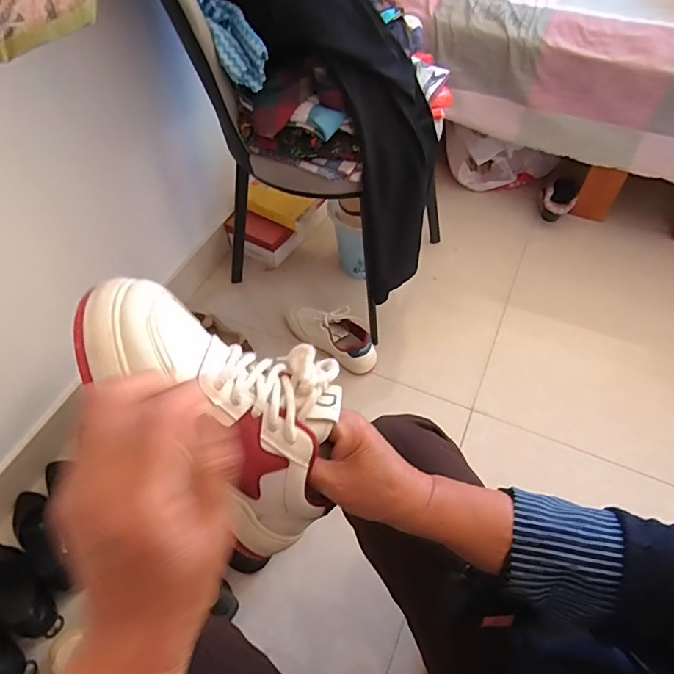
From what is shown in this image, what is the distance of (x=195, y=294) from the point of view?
1.270m

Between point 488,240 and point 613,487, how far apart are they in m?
0.762

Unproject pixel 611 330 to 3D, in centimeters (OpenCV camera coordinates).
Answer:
(84.5, -1.9, 146.5)

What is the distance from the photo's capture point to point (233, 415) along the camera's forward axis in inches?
12.46

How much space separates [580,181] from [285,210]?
833 mm

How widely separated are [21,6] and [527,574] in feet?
2.142

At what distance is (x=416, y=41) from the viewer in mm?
919

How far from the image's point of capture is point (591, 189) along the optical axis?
135.1cm

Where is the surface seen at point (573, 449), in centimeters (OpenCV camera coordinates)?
(48.8, 23.3, 98.5)

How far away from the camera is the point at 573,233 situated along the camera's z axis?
137.6 cm

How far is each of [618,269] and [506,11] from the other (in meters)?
0.742

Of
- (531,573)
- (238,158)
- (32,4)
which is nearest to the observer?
(531,573)

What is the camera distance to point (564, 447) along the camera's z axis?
963mm

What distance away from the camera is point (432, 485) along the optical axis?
0.357m

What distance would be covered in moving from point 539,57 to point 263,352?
993 millimetres

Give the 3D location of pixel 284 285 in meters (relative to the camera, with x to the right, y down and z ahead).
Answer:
(-0.146, -0.142, 1.328)

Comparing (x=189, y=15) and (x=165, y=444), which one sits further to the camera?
(x=189, y=15)

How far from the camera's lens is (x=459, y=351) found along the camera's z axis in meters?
1.170

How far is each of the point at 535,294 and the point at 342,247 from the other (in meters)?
0.673

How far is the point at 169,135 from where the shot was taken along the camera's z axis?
105.9 centimetres

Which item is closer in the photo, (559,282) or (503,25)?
(503,25)

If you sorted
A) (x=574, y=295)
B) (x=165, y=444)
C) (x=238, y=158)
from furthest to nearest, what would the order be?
(x=574, y=295) → (x=238, y=158) → (x=165, y=444)
